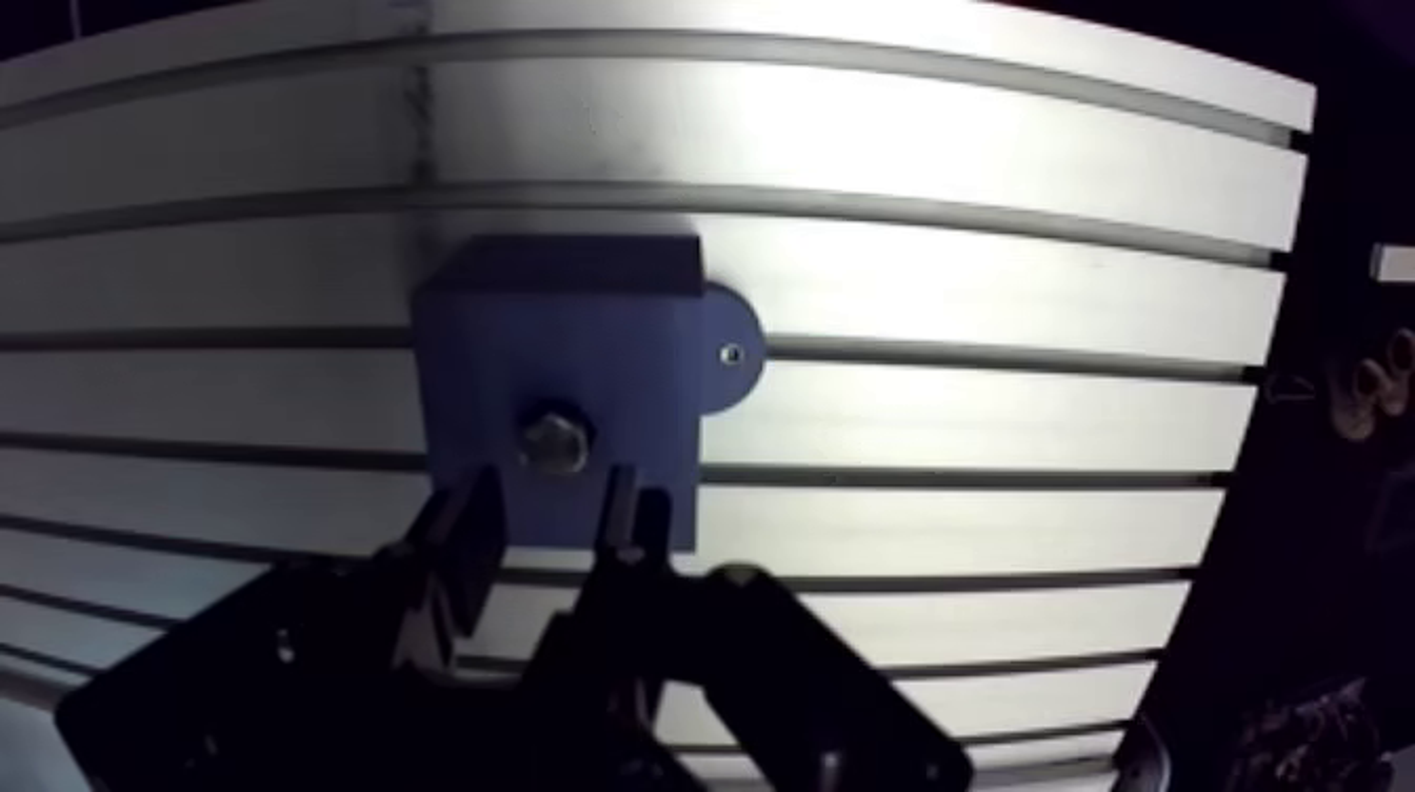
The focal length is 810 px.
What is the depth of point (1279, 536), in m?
1.477
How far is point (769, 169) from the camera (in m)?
0.247
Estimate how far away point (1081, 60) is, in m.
0.230
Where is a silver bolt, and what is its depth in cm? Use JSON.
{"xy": [552, 434], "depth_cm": 20.0}
